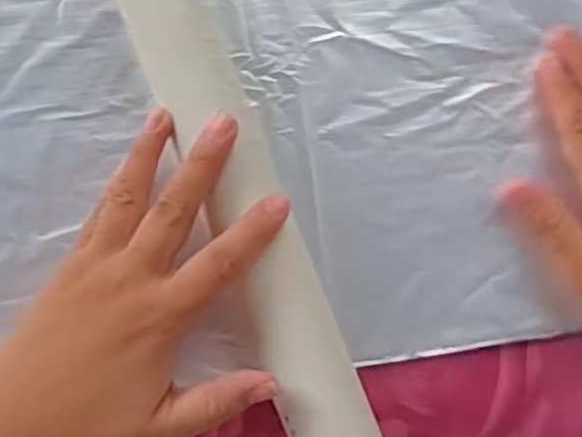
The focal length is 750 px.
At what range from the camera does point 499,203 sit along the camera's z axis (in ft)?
1.223

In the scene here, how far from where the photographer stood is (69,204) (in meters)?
0.352

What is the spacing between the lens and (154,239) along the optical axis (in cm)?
30.8

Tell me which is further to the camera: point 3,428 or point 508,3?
point 508,3

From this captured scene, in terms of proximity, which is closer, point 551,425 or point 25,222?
point 25,222

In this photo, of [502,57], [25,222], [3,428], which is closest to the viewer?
[3,428]

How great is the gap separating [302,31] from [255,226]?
0.110m

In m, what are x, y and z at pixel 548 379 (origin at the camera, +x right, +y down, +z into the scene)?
(0.123, 0.077, 0.381)

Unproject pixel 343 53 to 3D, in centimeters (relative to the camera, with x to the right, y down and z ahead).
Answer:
(2.5, -8.1, 37.0)

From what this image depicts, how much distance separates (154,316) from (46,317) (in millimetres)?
47

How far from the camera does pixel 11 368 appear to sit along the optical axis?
11.84 inches

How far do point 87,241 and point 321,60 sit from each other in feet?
0.470

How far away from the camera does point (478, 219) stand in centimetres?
37.4

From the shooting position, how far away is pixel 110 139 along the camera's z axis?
0.355 m

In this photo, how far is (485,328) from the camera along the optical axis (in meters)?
0.375

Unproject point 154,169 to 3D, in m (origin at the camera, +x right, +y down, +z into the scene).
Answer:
(-0.061, -0.022, 0.328)

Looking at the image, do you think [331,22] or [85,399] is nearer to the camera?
[85,399]

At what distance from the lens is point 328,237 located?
0.361m

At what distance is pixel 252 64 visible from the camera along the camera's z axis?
0.363 metres

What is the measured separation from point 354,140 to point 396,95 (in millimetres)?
31

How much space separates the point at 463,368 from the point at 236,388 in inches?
4.94

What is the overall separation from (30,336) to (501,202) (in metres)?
0.226

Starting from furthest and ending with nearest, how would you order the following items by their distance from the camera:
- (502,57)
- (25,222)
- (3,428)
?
(502,57) → (25,222) → (3,428)
